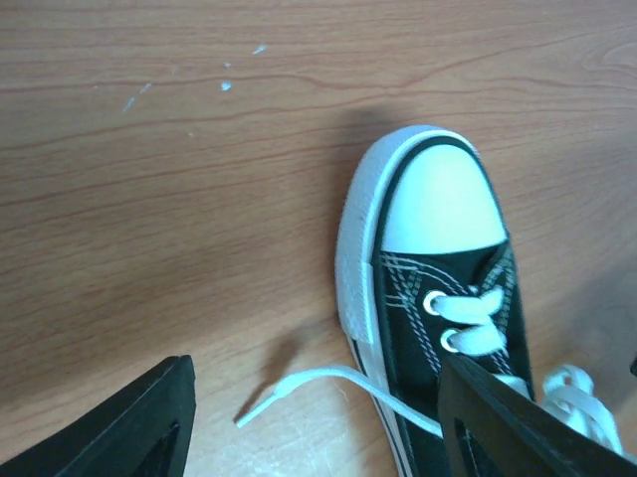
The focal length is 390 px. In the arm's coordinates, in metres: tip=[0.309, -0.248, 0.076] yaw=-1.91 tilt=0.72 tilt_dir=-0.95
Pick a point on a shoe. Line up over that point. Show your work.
Shoe: at (428, 292)
Spot straight below the gripper: (243, 348)
Error right in the picture ≈ 0.057 m
Error up in the picture ≈ 0.021 m
Picture right, in the arm's axes = (cos(yaw), sin(yaw)) = (cos(-1.91), sin(-1.91)) = (-0.333, -0.943)
Picture up, in the arm's axes = (-sin(yaw), cos(yaw)) = (0.943, -0.333)
Move = error right × picture right + error up × picture up = 0.057 × (-0.333, -0.943) + 0.021 × (0.943, -0.333) = (0.001, -0.061) m
Goal = tip + move = (0.309, -0.248) + (0.001, -0.061) = (0.310, -0.309) m
Distance to move = √(0.001² + (-0.061)²) = 0.061 m
Lined up already (within 0.02 m)? 0.061 ≥ 0.02, so no
